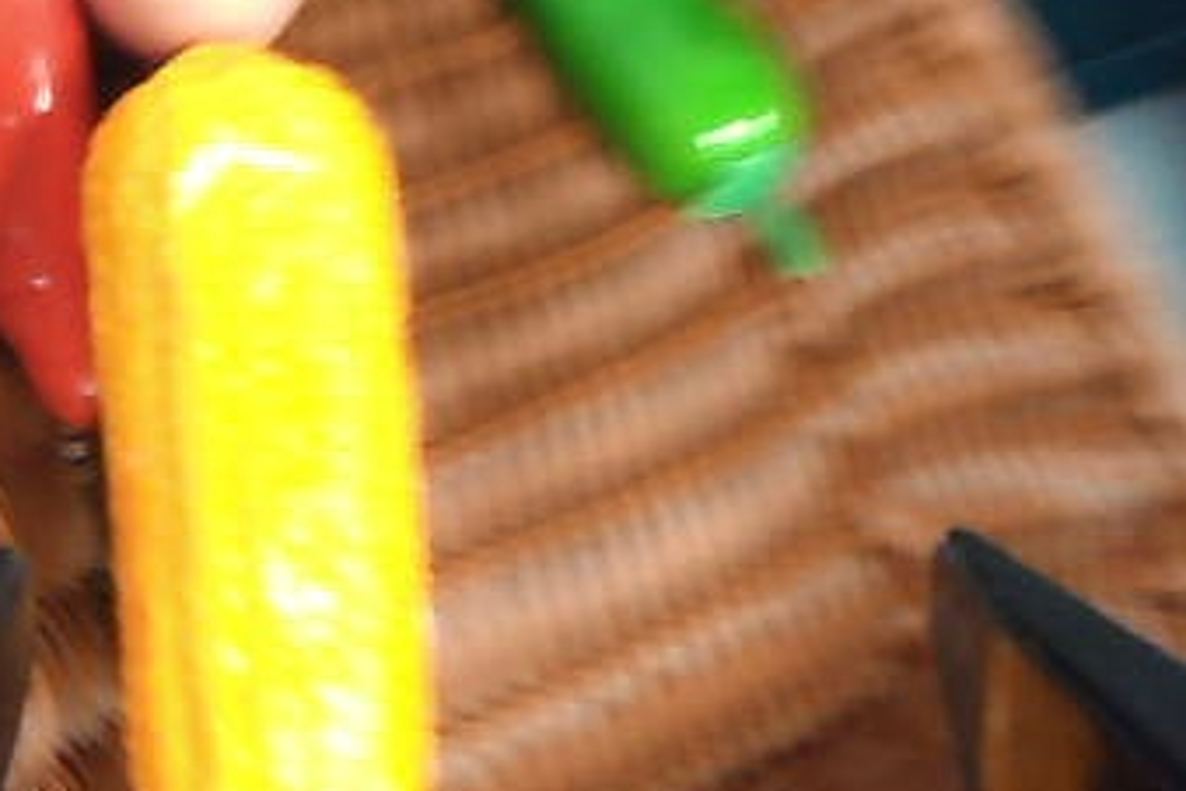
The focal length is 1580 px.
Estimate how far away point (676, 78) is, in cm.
26.6
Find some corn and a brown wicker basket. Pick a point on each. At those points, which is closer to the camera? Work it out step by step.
Corn: pixel (246, 253), depth ≈ 22.6 cm
Brown wicker basket: pixel (697, 460), depth ≈ 28.2 cm
Compare the depths: 22.6 < 28.2
Closer: corn
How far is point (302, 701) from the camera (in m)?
0.213
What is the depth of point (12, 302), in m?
0.245
